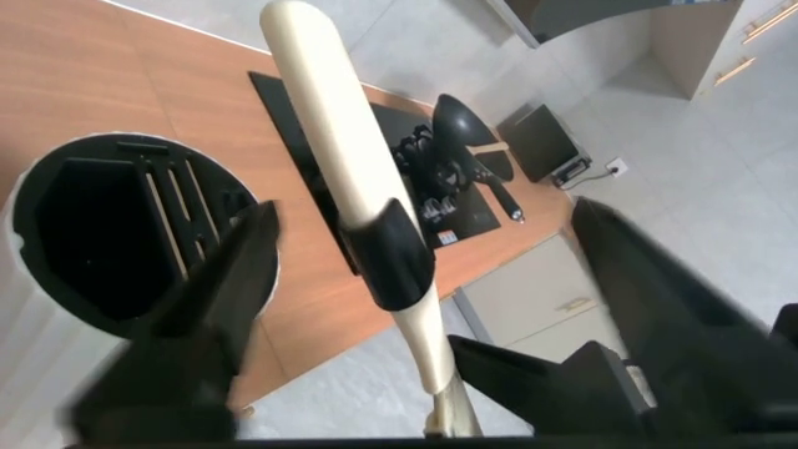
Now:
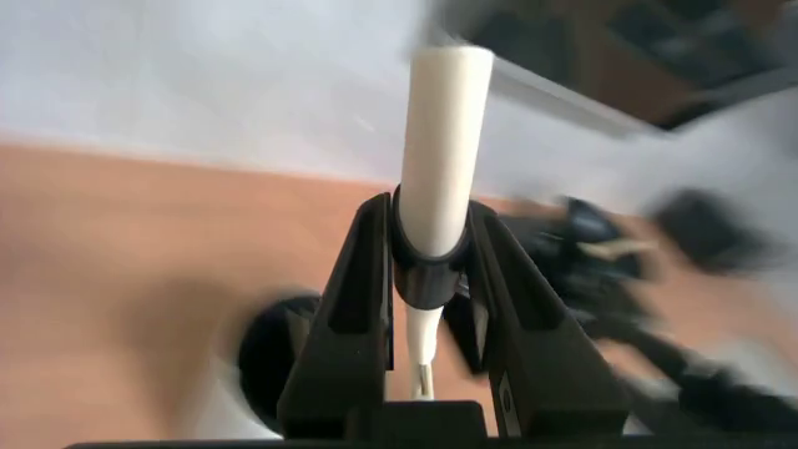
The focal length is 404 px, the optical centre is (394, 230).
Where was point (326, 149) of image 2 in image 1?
out of view
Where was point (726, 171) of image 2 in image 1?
[560, 90]
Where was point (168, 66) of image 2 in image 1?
out of view
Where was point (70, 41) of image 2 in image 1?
out of view
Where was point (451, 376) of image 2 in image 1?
[333, 267]
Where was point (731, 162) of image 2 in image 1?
[565, 82]
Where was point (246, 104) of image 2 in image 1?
out of view
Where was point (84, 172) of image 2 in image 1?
out of view
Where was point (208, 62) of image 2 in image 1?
out of view
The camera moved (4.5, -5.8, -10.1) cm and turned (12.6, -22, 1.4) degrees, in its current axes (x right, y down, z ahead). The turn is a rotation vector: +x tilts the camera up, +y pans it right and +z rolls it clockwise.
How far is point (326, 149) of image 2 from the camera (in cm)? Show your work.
Match in image 1: out of view, so can't triangulate
Depth by eye ≈ 84.0 cm
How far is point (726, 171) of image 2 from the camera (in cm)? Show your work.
Match in image 1: (560, 90)
Lens distortion: too large to triangulate
Depth by eye ≈ 168.7 cm
